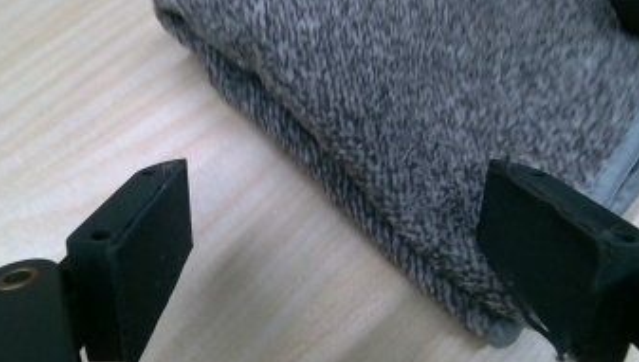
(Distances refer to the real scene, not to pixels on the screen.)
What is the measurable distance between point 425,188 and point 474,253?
0.018m

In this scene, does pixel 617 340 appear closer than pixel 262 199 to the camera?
Yes

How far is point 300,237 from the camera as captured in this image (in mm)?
120

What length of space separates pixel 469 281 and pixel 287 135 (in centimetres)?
5.7

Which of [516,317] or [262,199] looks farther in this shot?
[262,199]

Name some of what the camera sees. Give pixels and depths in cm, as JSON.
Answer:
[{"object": "towel", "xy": [429, 80], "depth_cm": 10.7}]

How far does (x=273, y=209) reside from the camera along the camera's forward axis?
0.402ft

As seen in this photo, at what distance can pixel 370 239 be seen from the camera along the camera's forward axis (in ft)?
0.394

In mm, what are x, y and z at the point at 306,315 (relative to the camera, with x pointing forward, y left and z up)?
(112, 4, -36)

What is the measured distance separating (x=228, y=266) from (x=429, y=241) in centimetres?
5.6

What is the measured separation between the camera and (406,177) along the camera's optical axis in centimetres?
9.8

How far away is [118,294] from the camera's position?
2.44 inches

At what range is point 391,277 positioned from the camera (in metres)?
0.116

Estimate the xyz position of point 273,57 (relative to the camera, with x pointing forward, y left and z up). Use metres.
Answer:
(0.100, 0.011, 0.031)

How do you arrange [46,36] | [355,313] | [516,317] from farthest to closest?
[46,36]
[355,313]
[516,317]

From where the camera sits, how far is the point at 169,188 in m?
0.083

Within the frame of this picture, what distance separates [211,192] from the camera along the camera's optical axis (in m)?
0.124

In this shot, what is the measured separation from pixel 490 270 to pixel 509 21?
73 mm
